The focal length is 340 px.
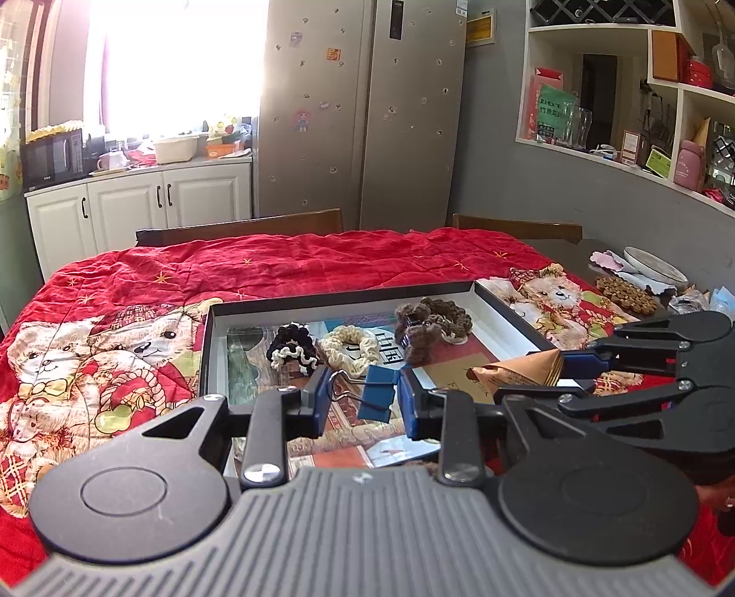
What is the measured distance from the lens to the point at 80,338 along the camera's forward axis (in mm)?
296

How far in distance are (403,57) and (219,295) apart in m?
1.332

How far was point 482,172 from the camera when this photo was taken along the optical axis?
57.09 inches

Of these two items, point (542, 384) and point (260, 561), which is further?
point (542, 384)

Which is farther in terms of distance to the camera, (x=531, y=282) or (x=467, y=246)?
(x=467, y=246)

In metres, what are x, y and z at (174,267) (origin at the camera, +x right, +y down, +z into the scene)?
(-0.283, -0.036, 0.457)

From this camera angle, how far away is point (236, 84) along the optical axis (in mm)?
1674

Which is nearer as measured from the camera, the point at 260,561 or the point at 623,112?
the point at 260,561

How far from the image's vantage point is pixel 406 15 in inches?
43.69

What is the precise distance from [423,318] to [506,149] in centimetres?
126.9

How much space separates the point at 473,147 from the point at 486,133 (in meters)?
0.105

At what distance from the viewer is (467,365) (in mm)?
324

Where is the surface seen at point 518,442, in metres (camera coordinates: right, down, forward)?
(0.038, 0.037, 0.072)

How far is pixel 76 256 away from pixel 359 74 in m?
1.704

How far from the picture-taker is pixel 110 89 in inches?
54.74

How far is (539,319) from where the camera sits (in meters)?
0.417

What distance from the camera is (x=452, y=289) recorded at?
0.418m

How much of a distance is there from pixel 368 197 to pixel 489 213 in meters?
0.551

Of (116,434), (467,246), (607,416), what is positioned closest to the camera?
(607,416)

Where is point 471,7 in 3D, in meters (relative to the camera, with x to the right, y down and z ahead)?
(0.542, -1.430, 1.208)

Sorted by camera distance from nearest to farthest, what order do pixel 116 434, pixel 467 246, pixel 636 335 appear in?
pixel 636 335, pixel 116 434, pixel 467 246

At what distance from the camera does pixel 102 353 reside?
0.289m

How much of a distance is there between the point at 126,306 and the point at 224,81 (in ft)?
6.174
